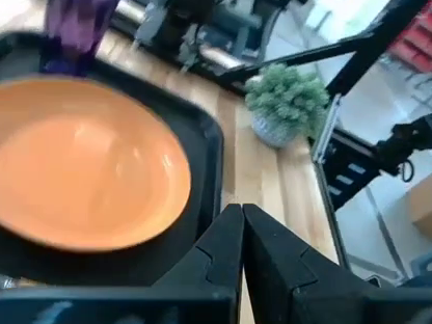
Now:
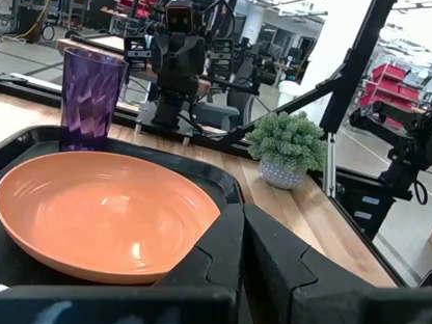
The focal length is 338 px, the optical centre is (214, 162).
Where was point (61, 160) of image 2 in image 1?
[32, 90]
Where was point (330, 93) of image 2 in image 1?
[352, 53]
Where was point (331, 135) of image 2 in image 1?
[339, 97]
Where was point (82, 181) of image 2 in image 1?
[55, 115]
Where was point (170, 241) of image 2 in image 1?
[133, 203]
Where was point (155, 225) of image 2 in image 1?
[121, 181]
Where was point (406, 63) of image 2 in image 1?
out of view
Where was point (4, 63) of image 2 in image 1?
out of view
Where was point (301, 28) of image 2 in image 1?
out of view
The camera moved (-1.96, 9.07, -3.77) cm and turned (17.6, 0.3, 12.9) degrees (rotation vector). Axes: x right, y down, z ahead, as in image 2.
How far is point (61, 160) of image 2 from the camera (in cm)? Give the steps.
In image 1: (32, 90)
Lens distortion: small
Corrected for the turn = (32, 90) rotated by (-17.6, -0.3, -12.9) degrees = (30, 237)
Disparity in y = 237 - 160 = 77 px
Pixels from centre = 237 - 162 = 75 px
Depth = (focal length * move down - pixels from centre * move ahead) / disparity = (338 * 9.07 - 75 * (-3.77)) / 77 = (3065.66 - (-282.75)) / 77 = 3348.41 / 77 = 43.5 cm
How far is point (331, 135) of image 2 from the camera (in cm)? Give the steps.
In image 1: (339, 97)
Lens distortion: small
Corrected for the turn = (339, 97) rotated by (-17.6, -0.3, -12.9) degrees = (328, 175)
Disparity in y = 175 - 135 = 40 px
Pixels from centre = 175 - 162 = 13 px
Depth = (focal length * move down - pixels from centre * move ahead) / disparity = (338 * 9.07 - 13 * (-3.77)) / 40 = (3065.66 - (-49.01)) / 40 = 3114.67 / 40 = 77.9 cm
